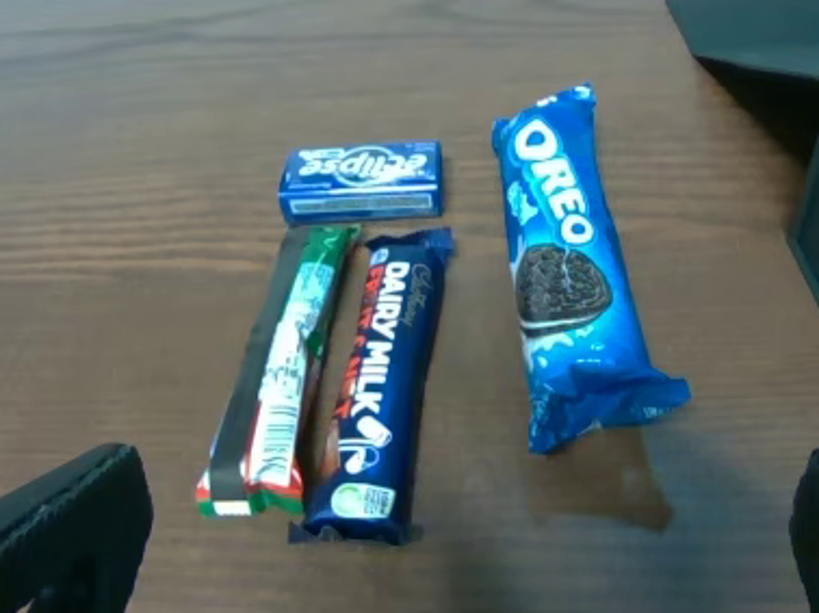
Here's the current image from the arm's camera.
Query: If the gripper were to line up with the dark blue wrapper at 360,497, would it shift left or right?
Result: left
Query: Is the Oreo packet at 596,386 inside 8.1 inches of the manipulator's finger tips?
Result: yes
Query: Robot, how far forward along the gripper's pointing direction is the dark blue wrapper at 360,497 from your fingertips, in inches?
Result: 3.7
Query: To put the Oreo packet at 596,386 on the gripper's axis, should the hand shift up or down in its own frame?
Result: down
